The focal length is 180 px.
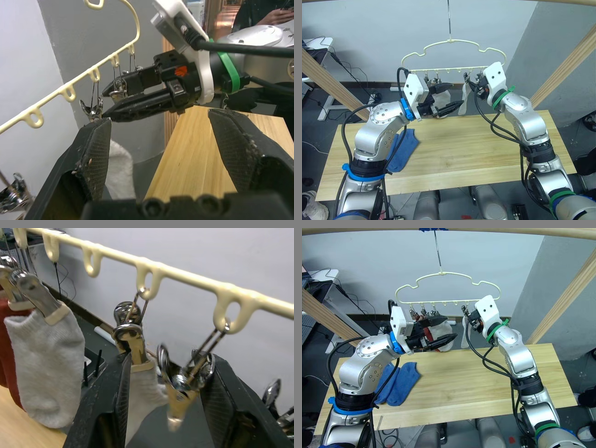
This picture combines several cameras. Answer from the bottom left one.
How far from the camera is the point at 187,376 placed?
85 mm

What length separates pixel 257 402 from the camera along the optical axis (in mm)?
64

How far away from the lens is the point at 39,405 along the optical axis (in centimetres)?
21.7

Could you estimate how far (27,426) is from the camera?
0.820ft

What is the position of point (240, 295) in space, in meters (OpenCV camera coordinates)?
(0.038, -0.017, 0.071)

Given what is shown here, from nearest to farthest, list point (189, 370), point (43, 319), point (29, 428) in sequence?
point (189, 370)
point (43, 319)
point (29, 428)

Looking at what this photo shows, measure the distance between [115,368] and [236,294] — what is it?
0.060m

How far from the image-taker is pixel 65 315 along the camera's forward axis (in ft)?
0.548

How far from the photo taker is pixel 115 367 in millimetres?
81

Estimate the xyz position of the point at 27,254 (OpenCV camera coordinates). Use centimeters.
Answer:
(-59.1, -41.2, 88.3)

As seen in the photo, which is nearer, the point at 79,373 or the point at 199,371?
the point at 199,371

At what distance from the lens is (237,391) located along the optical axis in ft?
0.219

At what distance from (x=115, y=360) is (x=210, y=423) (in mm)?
51

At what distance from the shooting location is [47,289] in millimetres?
153

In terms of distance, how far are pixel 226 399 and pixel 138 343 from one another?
2.25 inches

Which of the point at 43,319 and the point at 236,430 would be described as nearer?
the point at 236,430

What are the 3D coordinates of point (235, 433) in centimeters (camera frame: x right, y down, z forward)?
(3.3, 3.6, 6.5)

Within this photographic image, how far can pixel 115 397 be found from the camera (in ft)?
0.210

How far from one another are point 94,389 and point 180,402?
0.153 ft

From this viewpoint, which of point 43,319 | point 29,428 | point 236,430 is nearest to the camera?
point 236,430

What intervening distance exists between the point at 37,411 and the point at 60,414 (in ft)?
0.092

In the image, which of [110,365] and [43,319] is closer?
[110,365]
